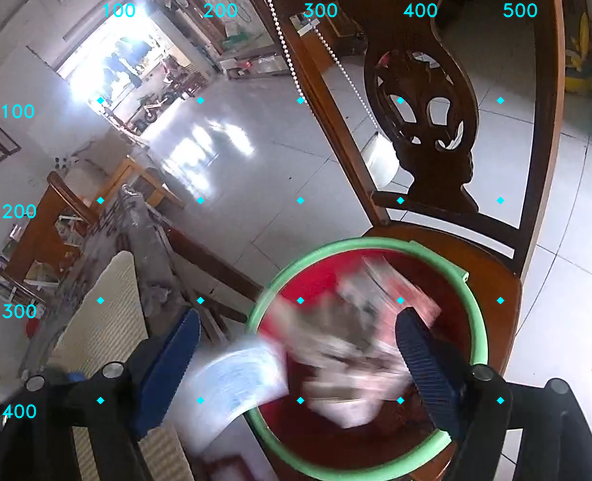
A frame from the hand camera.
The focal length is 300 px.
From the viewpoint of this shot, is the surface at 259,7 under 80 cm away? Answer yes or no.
yes

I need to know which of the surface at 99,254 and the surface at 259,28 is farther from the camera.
the surface at 259,28

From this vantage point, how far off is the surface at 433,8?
23.6 cm

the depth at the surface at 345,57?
224.6 cm

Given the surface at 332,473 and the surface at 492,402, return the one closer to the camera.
the surface at 492,402

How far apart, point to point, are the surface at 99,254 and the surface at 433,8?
75.5 cm

